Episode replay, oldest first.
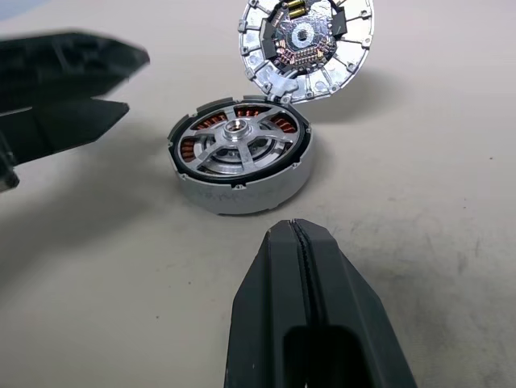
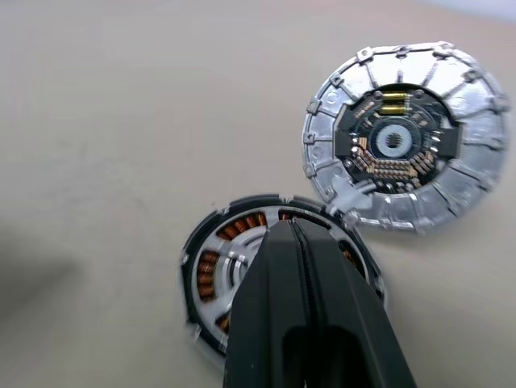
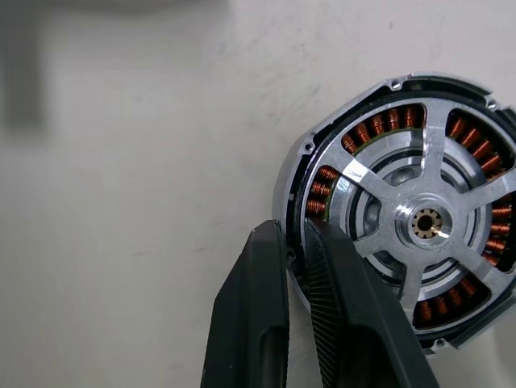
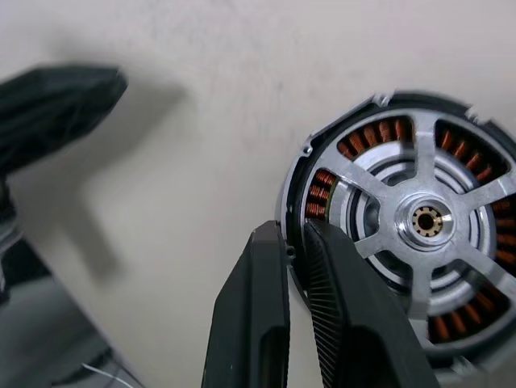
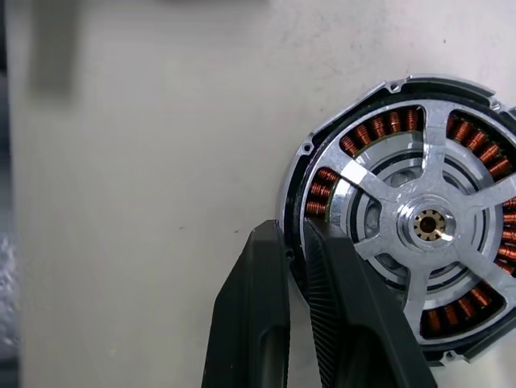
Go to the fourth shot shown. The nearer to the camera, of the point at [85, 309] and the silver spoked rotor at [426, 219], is the silver spoked rotor at [426, 219].
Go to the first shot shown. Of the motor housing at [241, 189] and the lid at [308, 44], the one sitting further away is the lid.
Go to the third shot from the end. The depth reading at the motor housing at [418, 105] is 9.9 cm.
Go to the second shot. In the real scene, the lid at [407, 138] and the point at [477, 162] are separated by 3.2 cm, point to point.
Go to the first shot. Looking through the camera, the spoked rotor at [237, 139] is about 20.5 cm away.
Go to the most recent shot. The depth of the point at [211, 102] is 12.5 cm.
